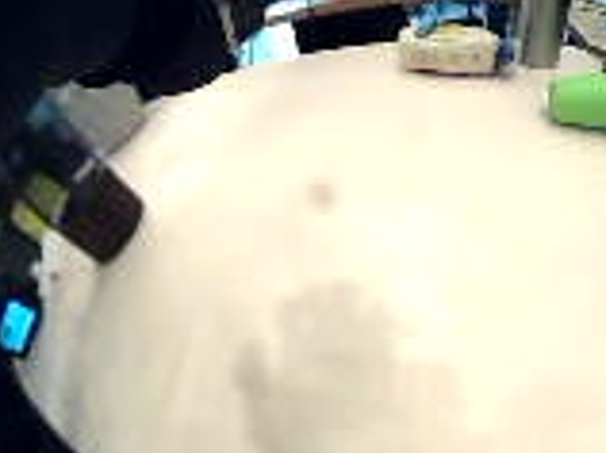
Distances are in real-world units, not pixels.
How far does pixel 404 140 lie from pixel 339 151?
0.08 meters

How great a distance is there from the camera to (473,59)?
14.39 inches

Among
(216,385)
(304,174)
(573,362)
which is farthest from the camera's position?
(304,174)

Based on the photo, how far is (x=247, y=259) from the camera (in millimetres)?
304

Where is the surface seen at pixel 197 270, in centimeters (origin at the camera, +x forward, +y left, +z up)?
(32.1, 11.3, -4.4)

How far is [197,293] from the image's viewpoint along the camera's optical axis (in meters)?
0.30

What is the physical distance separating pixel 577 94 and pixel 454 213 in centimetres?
22.8

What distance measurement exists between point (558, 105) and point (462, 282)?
0.27 meters

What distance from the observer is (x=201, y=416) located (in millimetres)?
227

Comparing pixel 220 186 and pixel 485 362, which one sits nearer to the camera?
pixel 485 362

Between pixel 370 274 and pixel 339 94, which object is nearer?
pixel 370 274

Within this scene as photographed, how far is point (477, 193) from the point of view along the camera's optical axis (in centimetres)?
25.2

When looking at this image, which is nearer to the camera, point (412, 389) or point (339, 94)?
point (412, 389)

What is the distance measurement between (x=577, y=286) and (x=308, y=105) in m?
0.42

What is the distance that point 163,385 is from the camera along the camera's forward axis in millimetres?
256

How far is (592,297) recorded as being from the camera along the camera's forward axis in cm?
15.1

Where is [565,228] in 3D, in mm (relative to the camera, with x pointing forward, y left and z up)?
(194, -229, 5)

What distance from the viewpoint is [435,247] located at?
23.3cm

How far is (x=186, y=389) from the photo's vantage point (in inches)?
9.67

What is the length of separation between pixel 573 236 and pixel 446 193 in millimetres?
128

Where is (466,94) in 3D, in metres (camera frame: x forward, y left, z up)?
(0.355, -0.210, 0.194)

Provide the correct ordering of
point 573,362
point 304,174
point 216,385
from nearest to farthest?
point 573,362
point 216,385
point 304,174

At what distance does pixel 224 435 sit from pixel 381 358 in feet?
0.47
